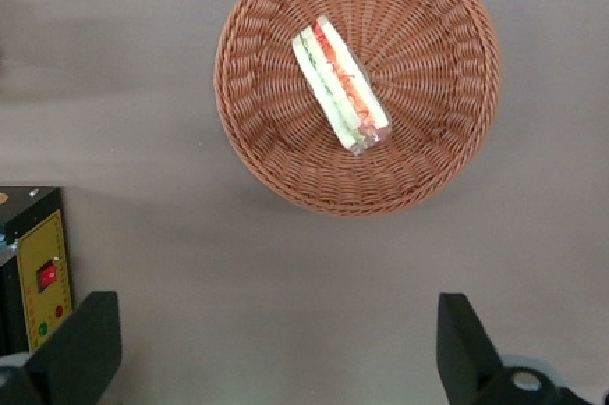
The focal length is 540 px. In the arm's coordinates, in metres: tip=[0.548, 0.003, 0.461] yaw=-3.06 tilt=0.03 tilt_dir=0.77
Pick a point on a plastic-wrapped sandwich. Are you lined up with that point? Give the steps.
Plastic-wrapped sandwich: pixel (336, 78)
Going straight down, the gripper lands at: (318, 102)
Gap right in the image ≈ 0.020 m
Gap up in the image ≈ 0.033 m
Image right, in the arm's axes = (cos(yaw), sin(yaw)) = (cos(-3.06), sin(-3.06)) = (-0.997, -0.082)
Image up, in the arm's axes = (-sin(yaw), cos(yaw)) = (0.082, -0.997)
Move = gap right · image right + gap up · image up = 0.020 · (-0.997, -0.082) + 0.033 · (0.082, -0.997) = (-0.017, -0.035) m
New position = tip + move = (0.548, 0.003) + (-0.017, -0.035) = (0.531, -0.032) m
Distance to move = √((-0.017)² + (-0.035)²) = 0.039 m
Lined up (within 0.02 m)? 0.039 ≥ 0.02, so no
